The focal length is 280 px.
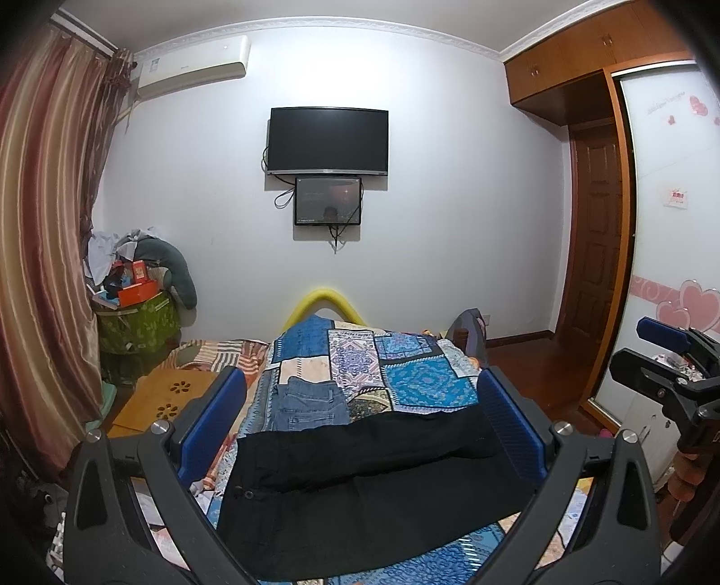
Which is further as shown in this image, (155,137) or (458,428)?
(155,137)

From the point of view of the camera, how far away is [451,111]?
1.59 metres

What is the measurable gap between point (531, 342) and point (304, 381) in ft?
7.32

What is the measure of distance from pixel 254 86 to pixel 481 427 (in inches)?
81.30

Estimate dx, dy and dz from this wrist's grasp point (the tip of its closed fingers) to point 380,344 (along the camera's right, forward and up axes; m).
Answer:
(0.074, 0.876, -0.165)

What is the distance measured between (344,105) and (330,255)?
99.3 centimetres

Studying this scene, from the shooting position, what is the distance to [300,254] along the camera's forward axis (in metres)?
1.70

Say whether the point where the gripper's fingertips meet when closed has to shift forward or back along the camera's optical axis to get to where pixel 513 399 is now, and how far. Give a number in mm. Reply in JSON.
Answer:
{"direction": "back", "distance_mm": 46}

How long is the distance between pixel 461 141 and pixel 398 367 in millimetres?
1630

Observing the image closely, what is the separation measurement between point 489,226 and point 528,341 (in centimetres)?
117.4

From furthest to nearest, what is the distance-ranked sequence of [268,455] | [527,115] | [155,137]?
[527,115], [155,137], [268,455]

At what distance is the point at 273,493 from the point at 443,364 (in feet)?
2.19

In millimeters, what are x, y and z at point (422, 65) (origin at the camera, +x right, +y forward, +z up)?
(440, 1455, 1612)

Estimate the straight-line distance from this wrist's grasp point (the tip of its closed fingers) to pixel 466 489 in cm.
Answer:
43.0

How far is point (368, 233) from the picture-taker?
1.74 meters

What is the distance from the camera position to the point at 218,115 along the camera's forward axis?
135.0 centimetres

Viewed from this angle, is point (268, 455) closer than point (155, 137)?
Yes

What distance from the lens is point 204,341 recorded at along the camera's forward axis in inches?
44.23

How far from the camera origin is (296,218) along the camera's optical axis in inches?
61.75

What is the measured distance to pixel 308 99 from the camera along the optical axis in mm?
1427

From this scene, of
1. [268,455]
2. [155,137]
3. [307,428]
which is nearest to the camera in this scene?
[268,455]

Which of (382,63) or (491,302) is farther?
(491,302)

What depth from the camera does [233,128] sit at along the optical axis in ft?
4.59

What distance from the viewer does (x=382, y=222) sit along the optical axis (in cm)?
172.9

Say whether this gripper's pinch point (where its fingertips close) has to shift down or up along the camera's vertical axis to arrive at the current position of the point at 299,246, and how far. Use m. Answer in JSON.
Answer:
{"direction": "up", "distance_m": 0.310}

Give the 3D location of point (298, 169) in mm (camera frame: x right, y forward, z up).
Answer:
(-368, 1491, 710)

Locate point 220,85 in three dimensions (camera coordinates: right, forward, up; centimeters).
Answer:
(-94.0, 128.2, 137.1)
